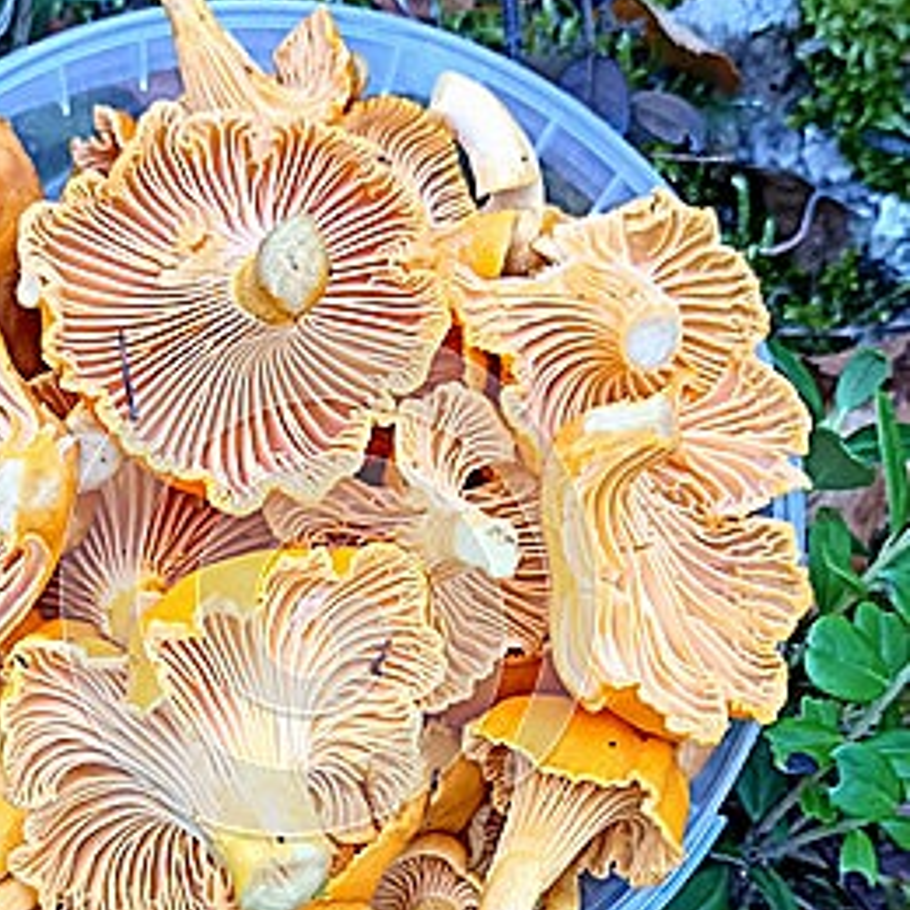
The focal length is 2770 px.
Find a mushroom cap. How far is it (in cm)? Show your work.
Pixel: (215, 309)
Edge pixels: (26, 218), (425, 372)
Apparent span = √((425 − 26)² + (372 − 218)²) = 428 px
True span ≈ 7.3 cm
Depth = focal length × true span ÷ apparent span = 2770 × 7.3 ÷ 428 = 47.2 cm
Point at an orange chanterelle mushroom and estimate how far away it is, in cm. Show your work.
Pixel: (218, 743)
Edge pixels: (15, 873), (425, 607)
Apparent span = √((425 − 15)² + (873 − 607)²) = 489 px
True span ≈ 8.2 cm
Depth = focal length × true span ÷ apparent span = 2770 × 8.2 ÷ 489 = 46.4 cm
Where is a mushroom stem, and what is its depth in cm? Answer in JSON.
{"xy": [533, 862], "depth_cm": 47.2}
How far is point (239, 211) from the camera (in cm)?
47.3
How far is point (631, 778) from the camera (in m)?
0.461
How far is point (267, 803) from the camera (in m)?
0.457
